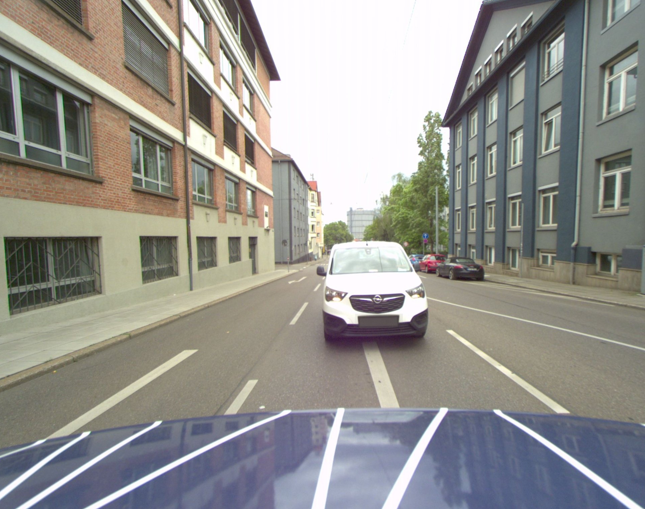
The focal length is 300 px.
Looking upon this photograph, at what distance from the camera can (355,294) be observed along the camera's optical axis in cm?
481

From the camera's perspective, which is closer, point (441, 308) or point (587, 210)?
point (441, 308)

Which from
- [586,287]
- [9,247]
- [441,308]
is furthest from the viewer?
[586,287]

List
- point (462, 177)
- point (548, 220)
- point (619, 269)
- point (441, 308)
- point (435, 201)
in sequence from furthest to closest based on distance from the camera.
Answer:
point (435, 201) > point (462, 177) > point (548, 220) > point (619, 269) > point (441, 308)

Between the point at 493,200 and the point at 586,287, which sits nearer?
the point at 586,287

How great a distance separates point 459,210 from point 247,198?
18.5 m

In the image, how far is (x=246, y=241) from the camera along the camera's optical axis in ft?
68.9

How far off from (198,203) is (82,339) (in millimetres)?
9070

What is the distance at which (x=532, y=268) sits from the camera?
15884 mm

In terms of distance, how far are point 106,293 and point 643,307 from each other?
15.3 metres

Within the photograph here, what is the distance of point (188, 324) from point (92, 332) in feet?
6.40

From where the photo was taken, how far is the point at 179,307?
1004cm

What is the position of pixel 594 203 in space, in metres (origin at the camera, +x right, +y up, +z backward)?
(11.33, 2.13, -11.95)

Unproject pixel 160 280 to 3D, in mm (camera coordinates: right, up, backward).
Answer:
(-5800, -942, -11411)

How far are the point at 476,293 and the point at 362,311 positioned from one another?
30.1 ft

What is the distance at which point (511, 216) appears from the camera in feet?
60.3

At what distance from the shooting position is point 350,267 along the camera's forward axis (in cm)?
707

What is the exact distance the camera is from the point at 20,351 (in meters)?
5.70

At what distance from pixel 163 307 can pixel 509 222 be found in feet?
63.1

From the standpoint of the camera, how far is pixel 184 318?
8.49m

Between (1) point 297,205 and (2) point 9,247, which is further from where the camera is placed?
(1) point 297,205

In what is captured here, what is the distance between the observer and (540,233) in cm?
1539

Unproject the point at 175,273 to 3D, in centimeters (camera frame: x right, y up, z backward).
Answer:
(-576, -74, -1247)
